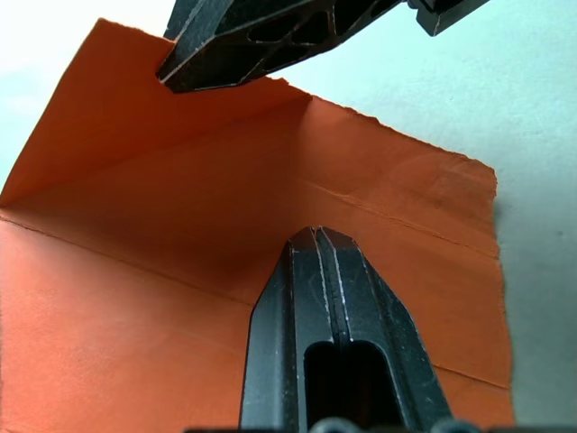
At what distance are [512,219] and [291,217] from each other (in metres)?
0.073

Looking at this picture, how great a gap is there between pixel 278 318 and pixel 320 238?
2.8 cm

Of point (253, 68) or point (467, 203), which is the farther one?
point (467, 203)

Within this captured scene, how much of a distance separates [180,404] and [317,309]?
3.8 cm

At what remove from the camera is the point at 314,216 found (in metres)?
0.105

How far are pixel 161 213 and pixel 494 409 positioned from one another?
0.318ft

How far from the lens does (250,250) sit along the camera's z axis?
0.097 m

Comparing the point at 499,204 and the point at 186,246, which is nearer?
the point at 186,246

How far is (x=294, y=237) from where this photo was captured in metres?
0.088

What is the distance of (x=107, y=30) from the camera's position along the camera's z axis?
75 millimetres

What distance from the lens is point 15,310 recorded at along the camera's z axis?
8.2 cm

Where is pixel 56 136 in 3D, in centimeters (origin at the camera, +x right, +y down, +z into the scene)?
(-5.9, -2.0, 8.9)

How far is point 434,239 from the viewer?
10.5 centimetres

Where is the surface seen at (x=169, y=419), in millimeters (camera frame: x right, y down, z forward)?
(-24, 42, 72)

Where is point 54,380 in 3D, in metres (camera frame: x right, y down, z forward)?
(-0.049, 0.035, 0.074)

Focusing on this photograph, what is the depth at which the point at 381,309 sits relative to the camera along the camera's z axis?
64 mm

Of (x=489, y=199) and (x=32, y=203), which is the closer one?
(x=32, y=203)

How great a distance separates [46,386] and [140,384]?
0.062ft

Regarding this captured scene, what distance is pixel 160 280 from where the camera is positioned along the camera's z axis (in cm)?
8.9

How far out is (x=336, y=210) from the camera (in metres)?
0.108
